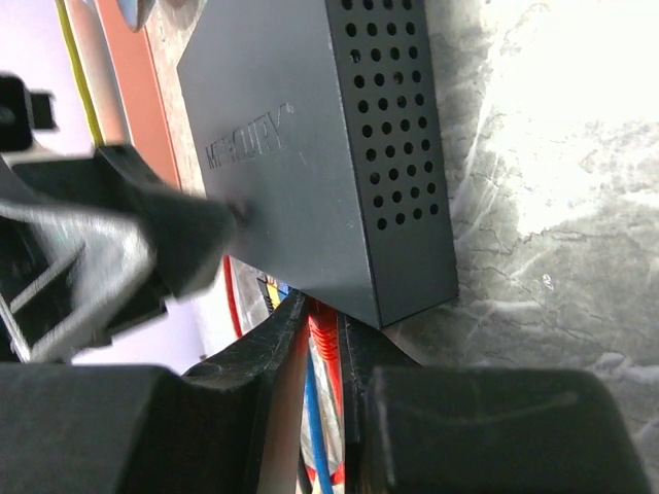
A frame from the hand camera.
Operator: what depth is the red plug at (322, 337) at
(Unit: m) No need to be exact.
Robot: It's about 0.14m away.
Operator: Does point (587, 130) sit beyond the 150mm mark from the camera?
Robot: Nope.
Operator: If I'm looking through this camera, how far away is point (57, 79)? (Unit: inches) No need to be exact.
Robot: Maybe 22in.
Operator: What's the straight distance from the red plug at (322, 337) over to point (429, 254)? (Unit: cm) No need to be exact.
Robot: Around 6cm.
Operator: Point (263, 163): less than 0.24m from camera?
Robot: Yep.
